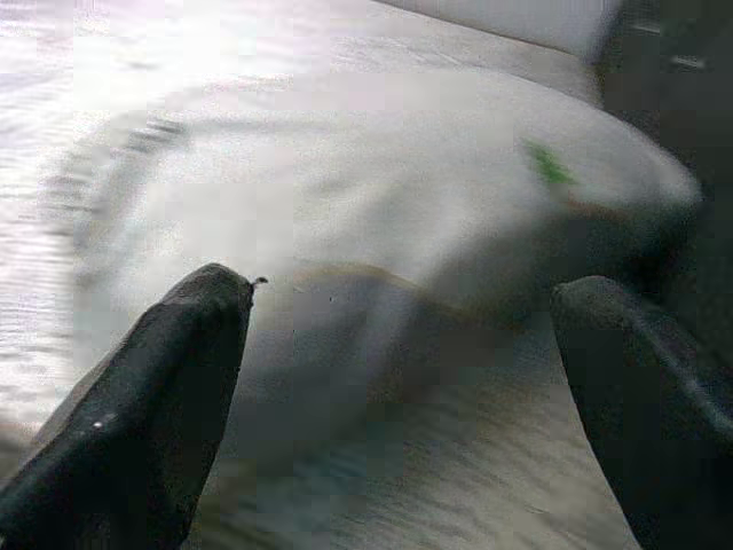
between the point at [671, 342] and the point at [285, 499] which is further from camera the point at [285, 499]
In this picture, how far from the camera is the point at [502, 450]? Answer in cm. approx. 33.7 centimetres
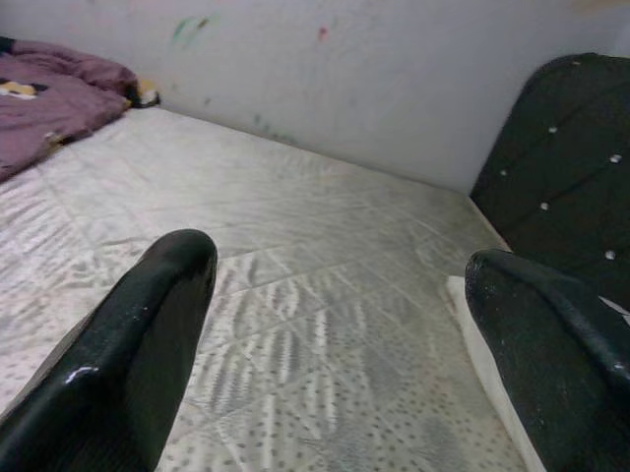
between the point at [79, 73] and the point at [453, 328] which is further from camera the point at [79, 73]
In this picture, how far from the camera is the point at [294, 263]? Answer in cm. approx. 80.8 centimetres
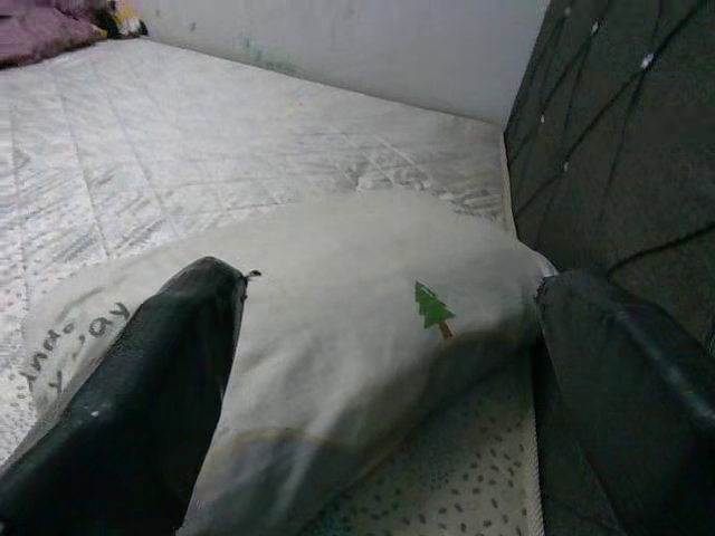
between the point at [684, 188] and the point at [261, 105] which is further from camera the point at [261, 105]
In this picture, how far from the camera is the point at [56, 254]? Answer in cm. approx. 62.1 centimetres
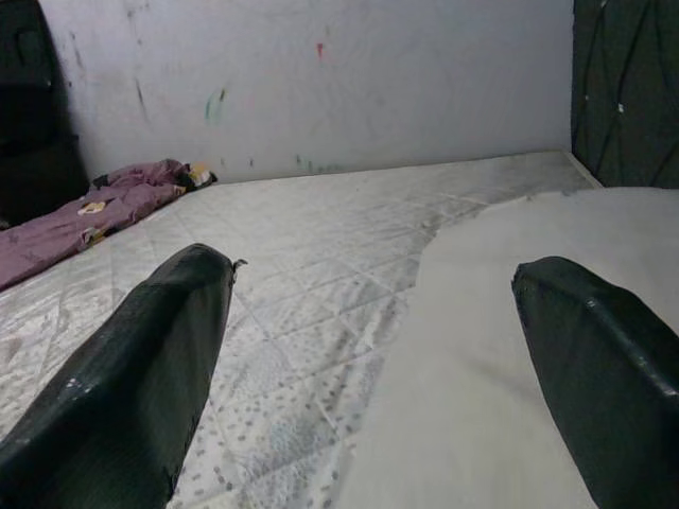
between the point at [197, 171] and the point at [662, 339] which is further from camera the point at [197, 171]
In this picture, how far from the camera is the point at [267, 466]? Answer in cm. approx. 38.4 centimetres
